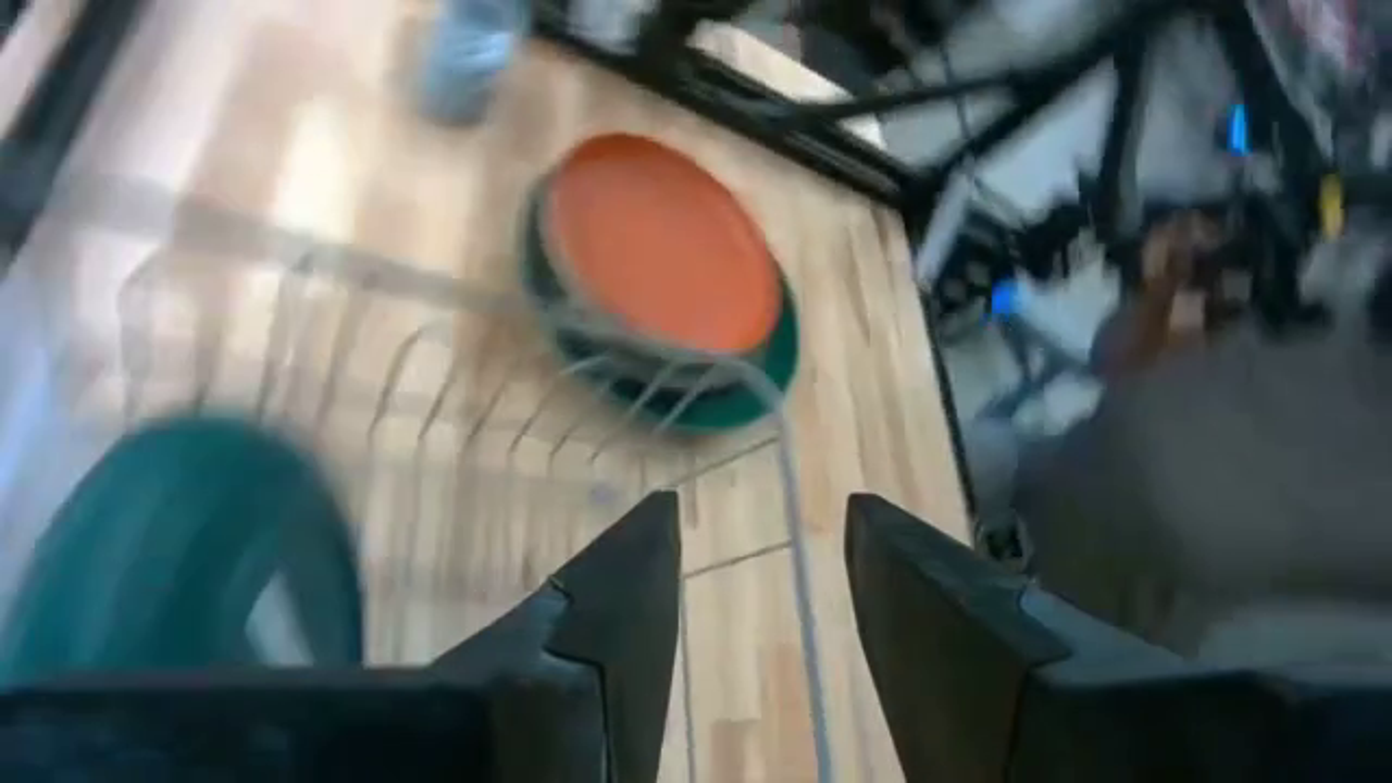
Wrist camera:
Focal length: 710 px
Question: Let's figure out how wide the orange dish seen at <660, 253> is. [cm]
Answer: ~18.9 centimetres.

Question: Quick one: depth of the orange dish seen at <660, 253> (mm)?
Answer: ~520 millimetres.

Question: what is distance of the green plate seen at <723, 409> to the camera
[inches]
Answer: ~20.7 inches.

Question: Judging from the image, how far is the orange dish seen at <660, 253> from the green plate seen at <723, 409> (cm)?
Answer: ~12.5 centimetres.

